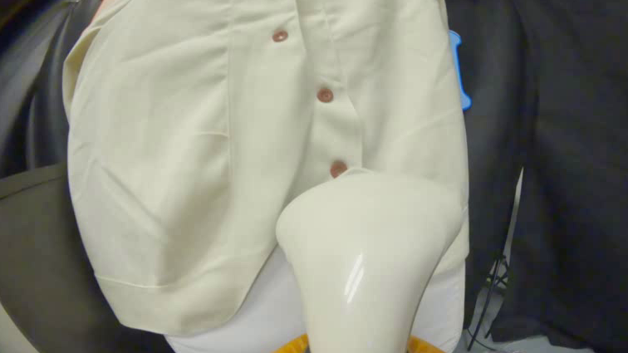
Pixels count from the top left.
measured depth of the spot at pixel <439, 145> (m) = 0.259
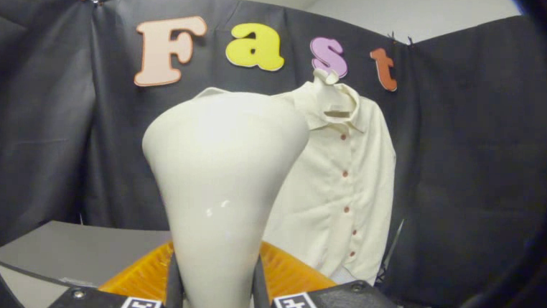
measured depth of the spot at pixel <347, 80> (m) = 0.972
